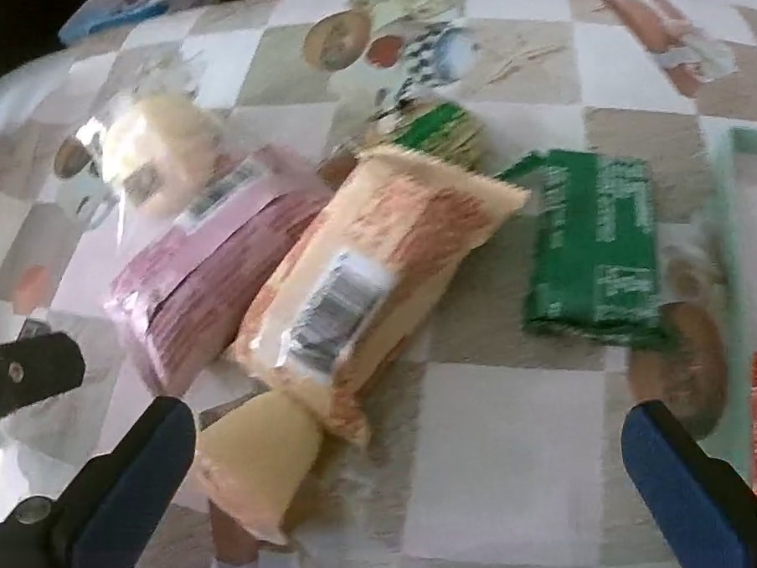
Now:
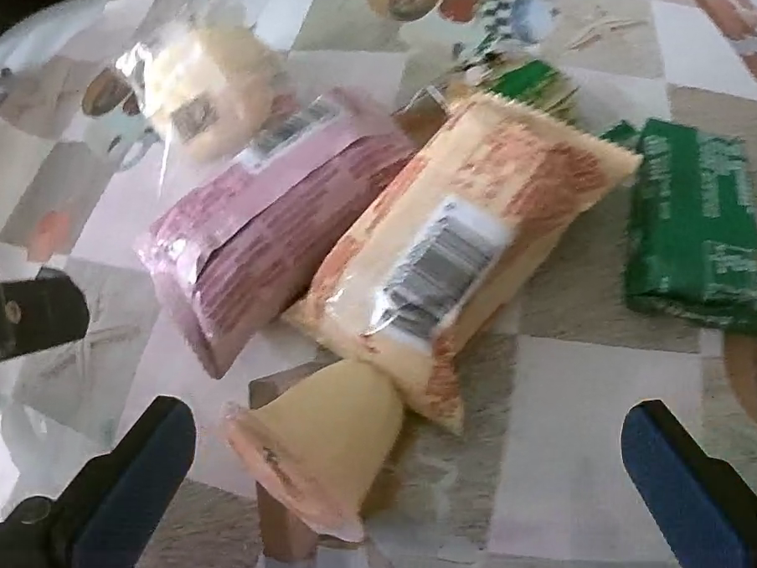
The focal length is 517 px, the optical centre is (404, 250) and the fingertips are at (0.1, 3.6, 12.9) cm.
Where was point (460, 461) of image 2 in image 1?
[374, 475]
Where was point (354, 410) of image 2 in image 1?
[276, 434]
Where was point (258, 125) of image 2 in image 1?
[202, 183]
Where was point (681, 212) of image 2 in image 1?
[574, 239]
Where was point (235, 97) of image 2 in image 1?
[177, 162]
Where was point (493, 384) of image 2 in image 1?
[402, 408]
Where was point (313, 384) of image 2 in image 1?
[241, 413]
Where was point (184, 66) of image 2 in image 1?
[132, 137]
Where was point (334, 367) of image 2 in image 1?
[259, 398]
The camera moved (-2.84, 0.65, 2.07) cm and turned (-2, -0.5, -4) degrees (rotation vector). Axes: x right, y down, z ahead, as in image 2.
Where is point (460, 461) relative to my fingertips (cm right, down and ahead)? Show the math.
Match in image 1: (374, 475)
Lens distortion: noticeable, but triangulation still works here
Corrected for the turn = (374, 475) rotated by (2, 0.5, 4) degrees = (364, 451)
Disparity in x = 364 - 460 = -96 px
Pixels from centre = 364 - 404 = -40 px
Depth = (focal length * move right - pixels from centre * move ahead) / disparity = (517 * (-2.84) - (-40) * 2.07) / (-96) = (-1468.28 - (-82.8)) / (-96) = -1385.48 / (-96) = 14.4 cm
Right of the camera ~ 1.7 cm
Down from the camera ~ 6.3 cm
From the fingertips = (right, down, depth) - fingertips = (1.7, 6.3, 14.4) - (0.1, 3.6, 12.9) = (1.6, 2.7, 1.5) cm
Between the fingers? no
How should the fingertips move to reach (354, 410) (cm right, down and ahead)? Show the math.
Match in image 1: (276, 434)
Lens distortion: too large to triangulate
Depth ~ 12.1 cm
Right of the camera ~ -1.2 cm
Down from the camera ~ 3.9 cm
From the fingertips = (right, down, depth) - fingertips = (-1.2, 3.9, 12.1) - (0.1, 3.6, 12.9) = (-1.3, 0.3, -0.8) cm
Between the fingers? yes
